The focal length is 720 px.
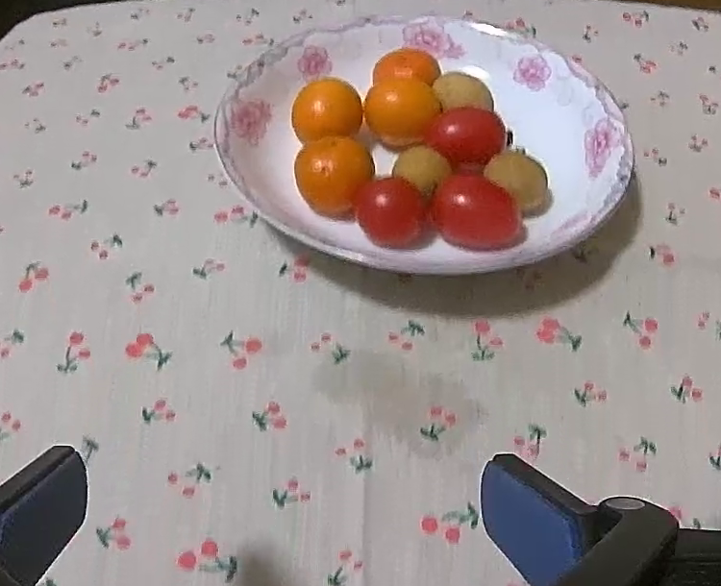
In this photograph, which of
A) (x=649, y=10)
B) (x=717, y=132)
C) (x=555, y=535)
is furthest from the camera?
(x=649, y=10)

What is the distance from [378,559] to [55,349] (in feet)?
0.499

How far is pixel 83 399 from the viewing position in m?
0.259

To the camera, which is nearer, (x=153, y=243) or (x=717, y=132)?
(x=153, y=243)

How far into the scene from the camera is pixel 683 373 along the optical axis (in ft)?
0.883

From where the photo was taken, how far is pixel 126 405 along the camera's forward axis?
0.847 feet

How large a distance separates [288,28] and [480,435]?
0.291m

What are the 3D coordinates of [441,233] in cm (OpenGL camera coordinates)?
(3.4, 2.5, -29.9)

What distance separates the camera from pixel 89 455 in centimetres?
24.4

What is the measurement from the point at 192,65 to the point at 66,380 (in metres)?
0.224

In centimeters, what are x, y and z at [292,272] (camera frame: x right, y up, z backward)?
(-2.8, 0.9, -30.0)

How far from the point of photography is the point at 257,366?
271 mm

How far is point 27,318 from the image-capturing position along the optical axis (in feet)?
0.922

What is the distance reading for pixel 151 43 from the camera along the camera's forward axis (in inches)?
16.73

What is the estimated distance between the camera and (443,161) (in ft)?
1.002

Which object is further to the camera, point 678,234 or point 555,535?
point 678,234

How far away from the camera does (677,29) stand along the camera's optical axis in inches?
16.78

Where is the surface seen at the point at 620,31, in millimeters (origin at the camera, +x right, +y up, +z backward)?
(170, 167, -422)

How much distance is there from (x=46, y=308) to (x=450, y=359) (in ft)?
0.552

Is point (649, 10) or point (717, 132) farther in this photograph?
point (649, 10)

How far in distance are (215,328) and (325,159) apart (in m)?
0.082

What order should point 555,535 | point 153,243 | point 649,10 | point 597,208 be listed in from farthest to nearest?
point 649,10 → point 153,243 → point 597,208 → point 555,535

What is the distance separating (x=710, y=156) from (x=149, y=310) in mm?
295
